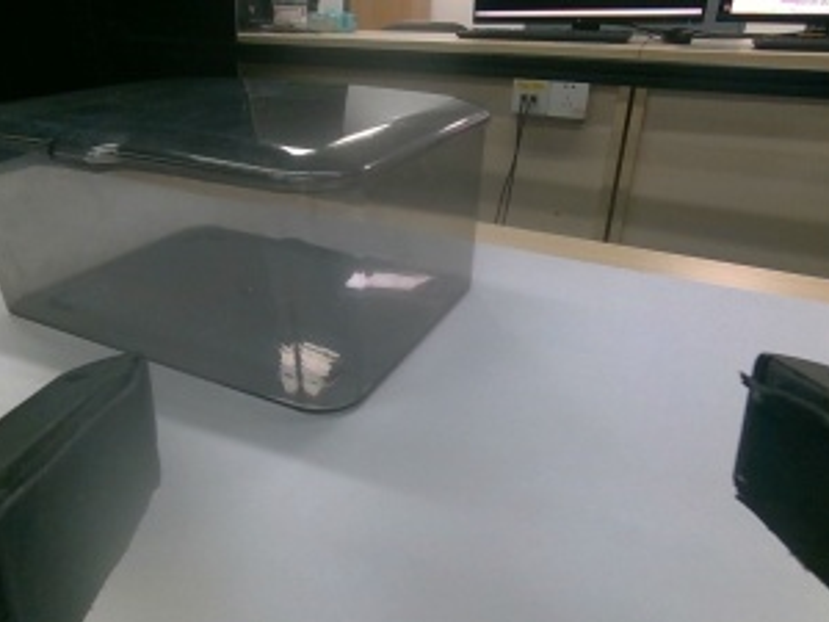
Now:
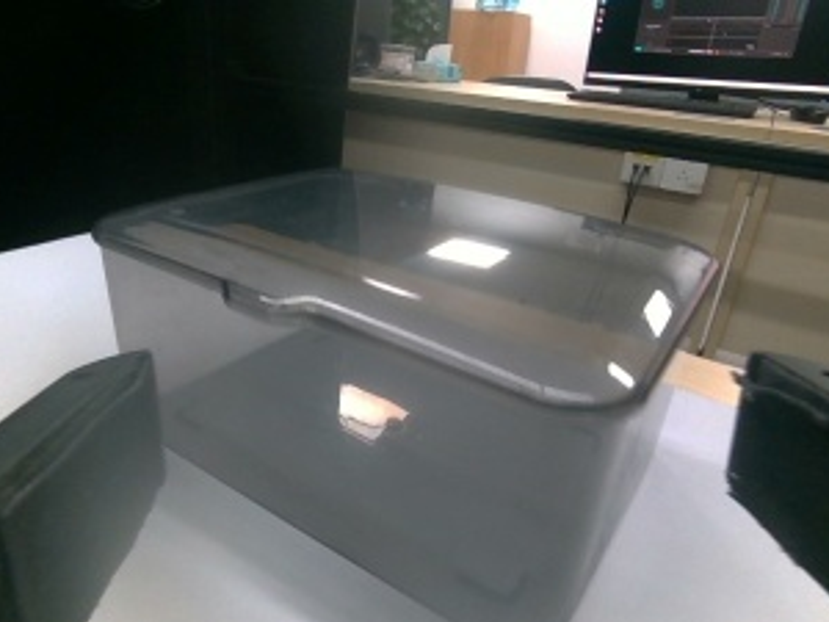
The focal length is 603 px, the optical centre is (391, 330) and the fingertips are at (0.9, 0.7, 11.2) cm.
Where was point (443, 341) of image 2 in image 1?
[218, 154]
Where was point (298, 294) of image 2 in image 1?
[110, 141]
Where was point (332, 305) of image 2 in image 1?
[137, 146]
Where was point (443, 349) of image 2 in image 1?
[217, 159]
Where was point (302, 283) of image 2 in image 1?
[115, 134]
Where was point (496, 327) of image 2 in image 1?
[256, 139]
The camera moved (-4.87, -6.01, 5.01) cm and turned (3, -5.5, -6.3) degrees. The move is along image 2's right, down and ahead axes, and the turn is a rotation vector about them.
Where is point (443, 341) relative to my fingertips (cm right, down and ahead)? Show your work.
Match in image 1: (218, 154)
Lens distortion: small
With the camera's turn undone = (218, 154) rotated by (-3, 5.5, 6.3) degrees = (299, 177)
Parallax in y = 177 - 341 = -164 px
Pixels from centre = 177 - 330 = -153 px
Depth = (focal length * move down - pixels from centre * move ahead) / parallax = (603 * (-6.01) - (-153) * 5.01) / (-164) = (-3624.03 - (-766.53)) / (-164) = -2857.5 / (-164) = 17.4 cm
Right of the camera = (x - centre x) * depth / focal length = (443 - 391) * 17.4 / 603 = 1.5 cm
Down from the camera = (y - centre y) * depth / focal length = (341 - 330) * 17.4 / 603 = 0.3 cm
Offset = (right, down, depth) - fingertips = (1.5, 0.3, 17.4) - (0.9, 0.7, 11.2) = (0.6, -0.4, 6.2) cm
Is that point where the fingertips would close? no
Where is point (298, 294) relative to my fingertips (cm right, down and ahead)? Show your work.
Match in image 1: (110, 141)
Lens distortion: small
With the camera's turn undone = (110, 141) rotated by (-3, 5.5, 6.3) degrees = (200, 156)
Parallax in y = 156 - 294 = -138 px
Pixels from centre = 156 - 330 = -174 px
Depth = (focal length * move down - pixels from centre * move ahead) / parallax = (603 * (-6.01) - (-174) * 5.01) / (-138) = (-3624.03 - (-871.74)) / (-138) = -2752.29 / (-138) = 19.9 cm
Right of the camera = (x - centre x) * depth / focal length = (298 - 391) * 19.9 / 603 = -3.1 cm
Down from the camera = (y - centre y) * depth / focal length = (294 - 330) * 19.9 / 603 = -1.2 cm
Offset = (right, down, depth) - fingertips = (-3.1, -1.2, 19.9) - (0.9, 0.7, 11.2) = (-4.0, -1.9, 8.7) cm
Is that point where the fingertips would close? no
